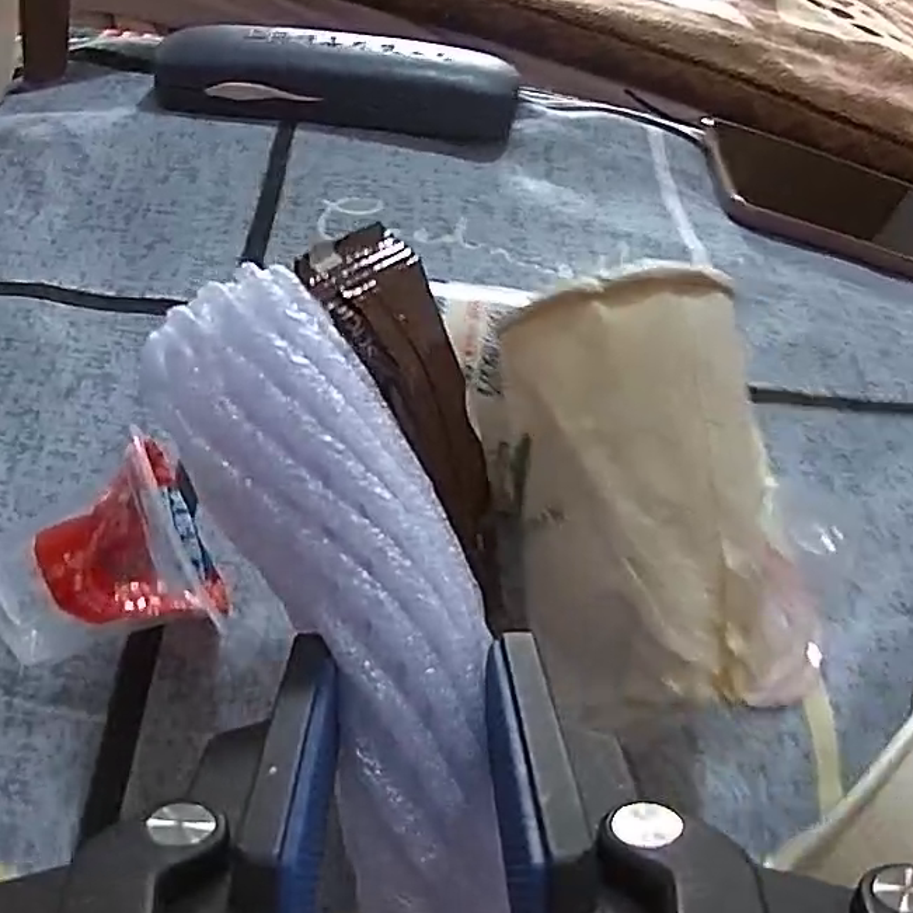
**If I tell a helper to swap the crumpled cream paper cup near (x=647, y=483) with the white ribbed foam sleeve near (x=324, y=539), in which direction would they carry the crumpled cream paper cup near (x=647, y=483) across the image, right or left?**
Left

**In image pixels, stepping by dx = x of the crumpled cream paper cup near (x=647, y=483) minus x of the white ribbed foam sleeve near (x=324, y=539) moves you which way, left or right?**
Right

**Once the photo is flipped left to right, which side of the frame holds the phone near (x=857, y=209), left or right?**
Left

**Approaching the brown wrapper near (x=408, y=370) to sweep it over to the phone near (x=857, y=209): come at it from the left or right, in camera terms?**
Left

